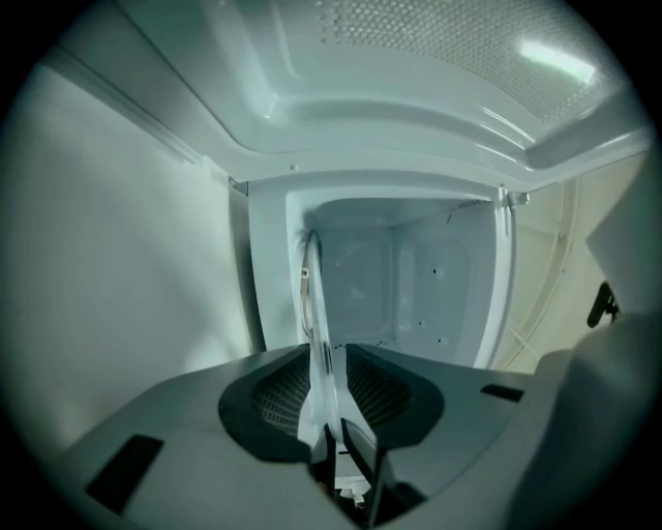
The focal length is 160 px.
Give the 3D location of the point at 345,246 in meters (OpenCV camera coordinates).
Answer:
(0.031, -0.043, 0.353)

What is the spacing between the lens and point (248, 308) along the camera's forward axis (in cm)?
12.1

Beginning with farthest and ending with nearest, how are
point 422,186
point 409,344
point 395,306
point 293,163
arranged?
point 395,306 > point 409,344 > point 422,186 > point 293,163

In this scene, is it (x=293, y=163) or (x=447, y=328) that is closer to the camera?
(x=293, y=163)

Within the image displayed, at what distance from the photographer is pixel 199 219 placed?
0.249 feet

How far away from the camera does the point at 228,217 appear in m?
0.102

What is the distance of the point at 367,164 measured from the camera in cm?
7.4

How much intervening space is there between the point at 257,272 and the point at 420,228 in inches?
9.76

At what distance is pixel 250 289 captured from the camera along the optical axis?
0.417 ft

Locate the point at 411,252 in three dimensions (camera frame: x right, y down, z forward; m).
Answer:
(0.160, -0.028, 0.297)

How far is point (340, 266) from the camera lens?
1.175 feet

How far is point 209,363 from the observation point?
0.071 m

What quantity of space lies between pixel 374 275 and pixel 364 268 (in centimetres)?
3.1

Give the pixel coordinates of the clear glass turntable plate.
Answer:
(316,312)

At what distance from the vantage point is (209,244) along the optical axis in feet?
0.279

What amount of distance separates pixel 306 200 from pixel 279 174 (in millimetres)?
35

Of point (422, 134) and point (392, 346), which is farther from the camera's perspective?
point (392, 346)

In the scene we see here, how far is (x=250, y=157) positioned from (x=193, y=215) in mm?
49
